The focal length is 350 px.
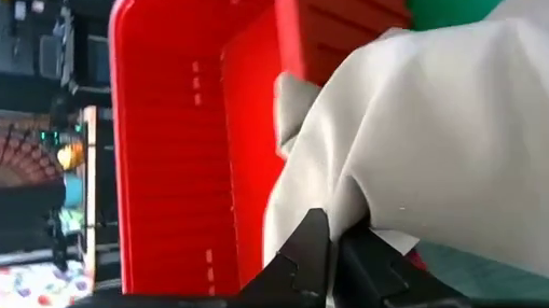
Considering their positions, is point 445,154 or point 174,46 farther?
point 174,46

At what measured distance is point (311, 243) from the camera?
7.9 cm

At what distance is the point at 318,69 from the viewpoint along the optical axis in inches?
10.00

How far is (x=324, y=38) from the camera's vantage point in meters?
0.27

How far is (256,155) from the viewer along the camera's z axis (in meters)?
0.57

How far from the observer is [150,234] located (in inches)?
21.51

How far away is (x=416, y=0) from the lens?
14.88 inches

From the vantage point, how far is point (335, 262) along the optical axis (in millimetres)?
86

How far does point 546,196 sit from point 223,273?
54.5 centimetres

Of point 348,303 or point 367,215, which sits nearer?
point 348,303

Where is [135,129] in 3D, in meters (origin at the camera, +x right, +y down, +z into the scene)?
(-0.222, -0.038, 0.565)

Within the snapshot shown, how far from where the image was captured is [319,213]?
0.10 metres

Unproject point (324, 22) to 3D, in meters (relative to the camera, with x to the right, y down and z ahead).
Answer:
(0.039, -0.103, 0.275)

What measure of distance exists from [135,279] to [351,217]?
51.5cm

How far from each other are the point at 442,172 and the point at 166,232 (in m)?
0.52

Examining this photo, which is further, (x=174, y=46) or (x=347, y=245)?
(x=174, y=46)

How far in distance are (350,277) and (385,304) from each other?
0.064 ft

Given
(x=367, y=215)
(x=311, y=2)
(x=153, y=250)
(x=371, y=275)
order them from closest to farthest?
(x=371, y=275) → (x=367, y=215) → (x=311, y=2) → (x=153, y=250)

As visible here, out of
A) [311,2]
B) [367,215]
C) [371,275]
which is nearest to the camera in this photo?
[371,275]

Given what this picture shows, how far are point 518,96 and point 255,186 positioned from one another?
0.48 meters

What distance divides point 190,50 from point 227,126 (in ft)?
0.50

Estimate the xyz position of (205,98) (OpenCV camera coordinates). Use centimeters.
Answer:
(-12.4, -10.0, 63.8)

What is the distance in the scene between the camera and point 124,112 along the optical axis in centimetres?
56.0
